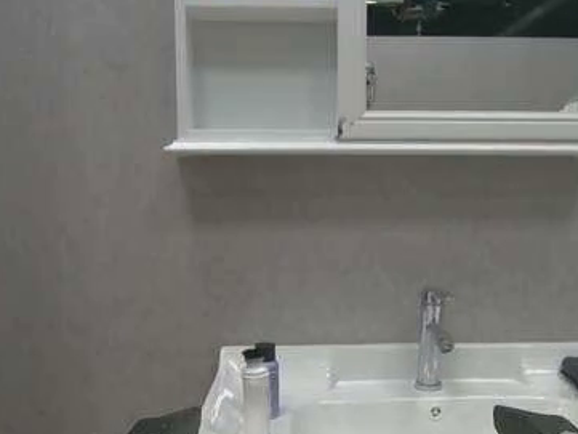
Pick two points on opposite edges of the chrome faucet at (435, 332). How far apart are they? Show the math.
Physical size ≈ 18.8 cm
Opposite edges: (433, 389), (438, 290)
Size in the image = sqrt((438 - 433)^2 + (389 - 290)^2) = 99 px
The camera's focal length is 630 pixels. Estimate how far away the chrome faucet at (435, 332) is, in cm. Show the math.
Distance from the camera = focal length * physical size / size in the image = 630 * 18.8 / 99 = 119.6 cm
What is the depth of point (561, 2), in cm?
106.1
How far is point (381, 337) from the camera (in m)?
1.216
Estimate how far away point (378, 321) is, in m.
1.211
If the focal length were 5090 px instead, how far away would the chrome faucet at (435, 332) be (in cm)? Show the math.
Distance from the camera = focal length * physical size / size in the image = 5090 * 18.8 / 99 = 966.6 cm
